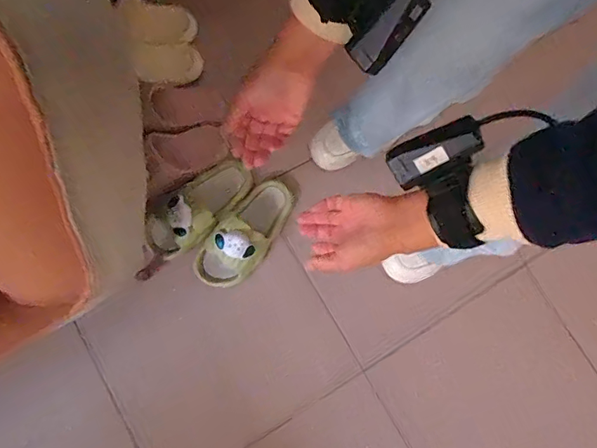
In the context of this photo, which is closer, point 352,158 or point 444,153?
point 444,153

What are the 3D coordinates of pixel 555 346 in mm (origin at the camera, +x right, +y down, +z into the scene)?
(465, 222, 824)

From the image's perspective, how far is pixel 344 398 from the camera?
86.5 cm

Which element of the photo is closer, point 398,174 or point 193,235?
point 398,174

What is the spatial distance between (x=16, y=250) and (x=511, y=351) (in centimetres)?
80.5

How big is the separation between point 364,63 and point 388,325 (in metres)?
0.649

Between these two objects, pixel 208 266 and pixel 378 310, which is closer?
pixel 208 266

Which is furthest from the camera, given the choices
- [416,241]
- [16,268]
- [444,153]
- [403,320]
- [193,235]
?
[403,320]

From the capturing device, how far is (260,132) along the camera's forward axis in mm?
508

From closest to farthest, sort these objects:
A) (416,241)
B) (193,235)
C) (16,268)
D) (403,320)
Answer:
(416,241) → (16,268) → (193,235) → (403,320)

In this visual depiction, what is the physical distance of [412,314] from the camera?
913 millimetres

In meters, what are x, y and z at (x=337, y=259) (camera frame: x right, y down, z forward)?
(0.038, 0.034, 0.437)

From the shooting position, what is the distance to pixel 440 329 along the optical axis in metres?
0.883

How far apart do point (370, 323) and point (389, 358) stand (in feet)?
0.273

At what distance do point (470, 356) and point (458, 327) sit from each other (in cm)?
5.8

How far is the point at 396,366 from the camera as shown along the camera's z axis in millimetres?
875

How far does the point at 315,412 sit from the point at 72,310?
51.5 centimetres

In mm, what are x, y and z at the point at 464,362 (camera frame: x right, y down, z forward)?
(312, 260, 854)

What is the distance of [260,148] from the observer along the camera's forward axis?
1.669 feet

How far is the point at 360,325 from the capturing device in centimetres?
94.0

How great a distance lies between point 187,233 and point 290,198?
215 millimetres

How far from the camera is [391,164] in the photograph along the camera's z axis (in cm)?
36.1

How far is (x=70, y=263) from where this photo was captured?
47.3 cm
